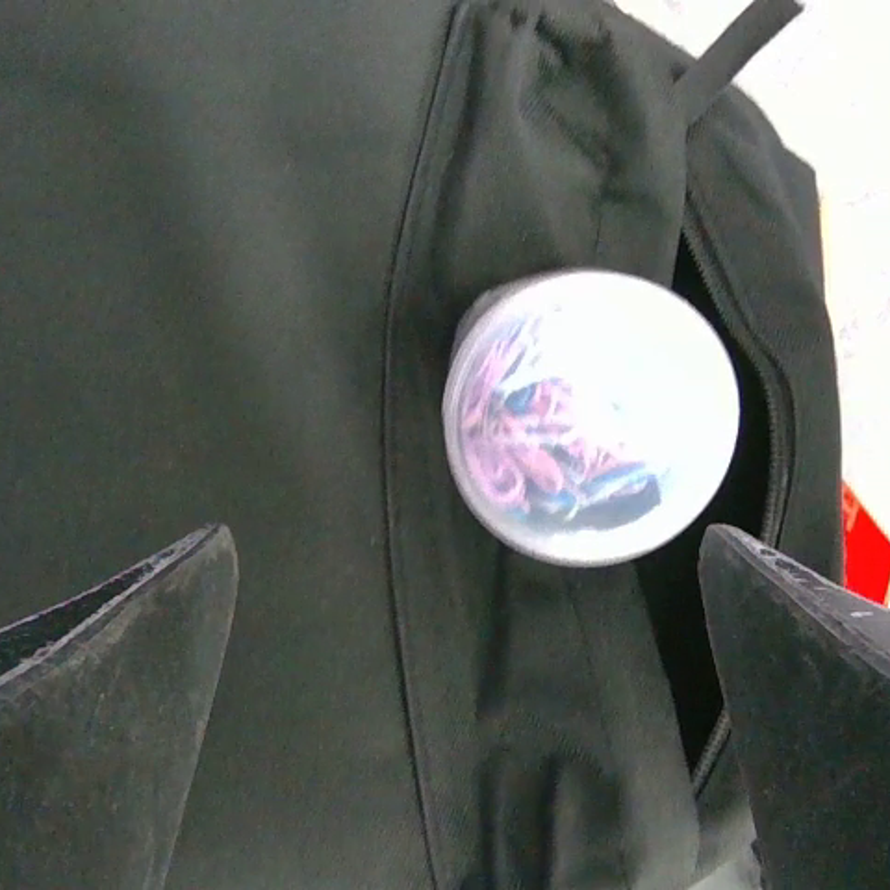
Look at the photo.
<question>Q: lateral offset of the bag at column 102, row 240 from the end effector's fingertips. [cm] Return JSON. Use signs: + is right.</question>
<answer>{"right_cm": -7.4}</answer>
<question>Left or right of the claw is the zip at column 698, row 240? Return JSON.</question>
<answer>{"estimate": "right"}</answer>
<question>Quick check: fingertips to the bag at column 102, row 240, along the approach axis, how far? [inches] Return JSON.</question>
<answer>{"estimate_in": 2.2}</answer>
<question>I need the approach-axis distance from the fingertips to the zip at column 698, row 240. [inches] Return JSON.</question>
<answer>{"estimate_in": 3.4}</answer>
